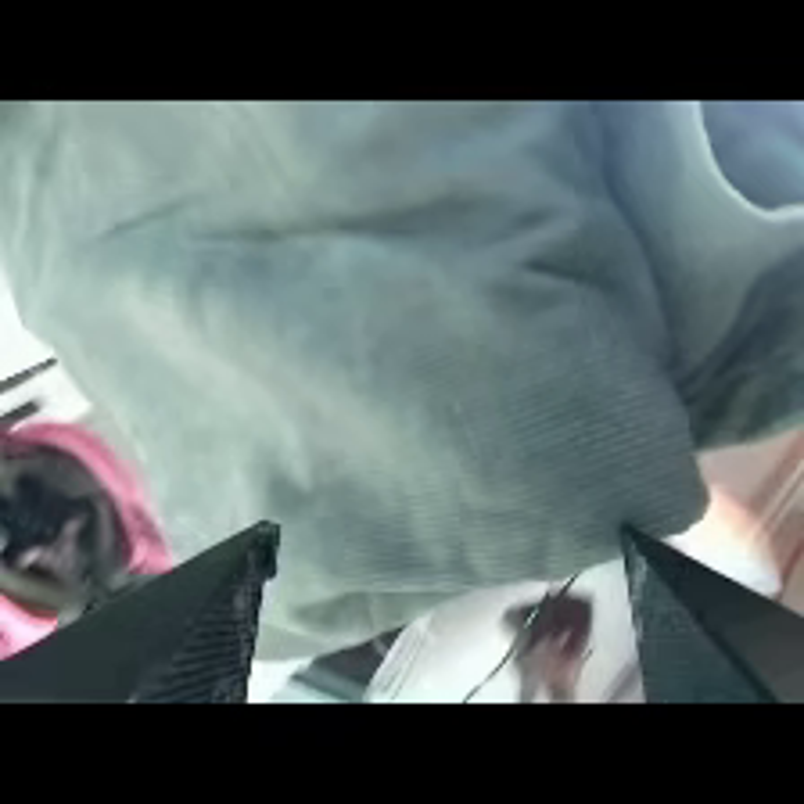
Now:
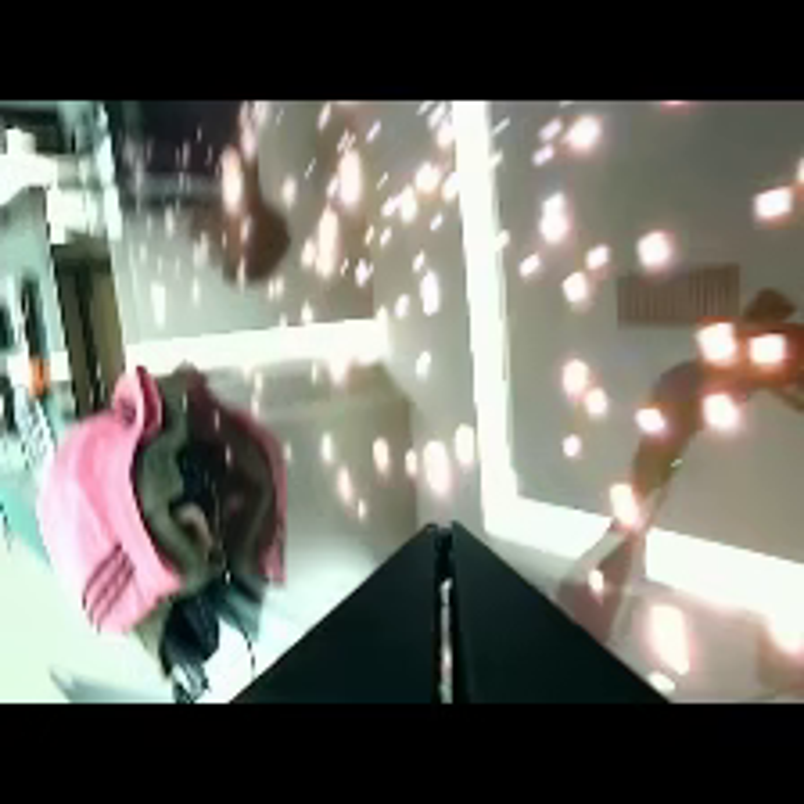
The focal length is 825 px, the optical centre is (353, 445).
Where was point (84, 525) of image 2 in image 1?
out of view
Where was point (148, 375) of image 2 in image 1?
out of view
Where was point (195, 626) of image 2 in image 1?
hidden
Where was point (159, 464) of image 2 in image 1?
out of view
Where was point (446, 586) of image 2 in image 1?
on the gripper
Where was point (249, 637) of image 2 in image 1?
hidden
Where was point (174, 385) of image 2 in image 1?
out of view
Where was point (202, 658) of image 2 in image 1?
hidden
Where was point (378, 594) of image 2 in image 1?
on the gripper
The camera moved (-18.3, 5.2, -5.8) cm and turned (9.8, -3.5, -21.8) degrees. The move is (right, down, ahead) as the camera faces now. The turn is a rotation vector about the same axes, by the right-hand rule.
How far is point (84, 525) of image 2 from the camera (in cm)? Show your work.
Match in image 1: out of view, so can't triangulate
Depth ≈ 107.9 cm
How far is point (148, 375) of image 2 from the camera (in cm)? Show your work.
Match in image 1: out of view, so can't triangulate
Depth ≈ 111.2 cm
